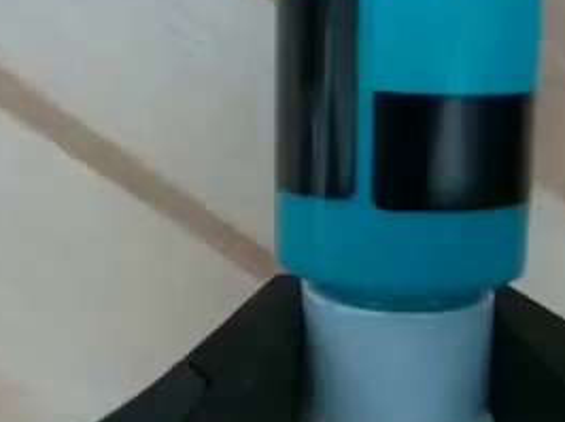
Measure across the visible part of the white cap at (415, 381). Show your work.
Physical span: about 2.3 cm
Endpoints: (309, 379), (487, 383)
Span in pixels = sqrt((487 - 309)^2 + (383 - 379)^2) = 178 px
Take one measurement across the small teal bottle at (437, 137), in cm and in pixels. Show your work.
Physical span: about 3.1 cm
Endpoints: (277, 136), (530, 139)
Span in pixels = sqrt((530 - 277)^2 + (139 - 136)^2) = 253 px
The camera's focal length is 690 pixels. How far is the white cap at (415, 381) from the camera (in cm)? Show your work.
Distance = focal length * physical span / span in pixels = 690 * 2.3 / 178 = 8.9 cm
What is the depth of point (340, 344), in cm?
8.6
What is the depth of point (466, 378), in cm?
8.7
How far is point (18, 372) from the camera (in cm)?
13.5
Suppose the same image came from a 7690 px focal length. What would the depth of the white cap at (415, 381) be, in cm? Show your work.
Distance = focal length * physical span / span in pixels = 7690 * 2.3 / 178 = 99.4 cm
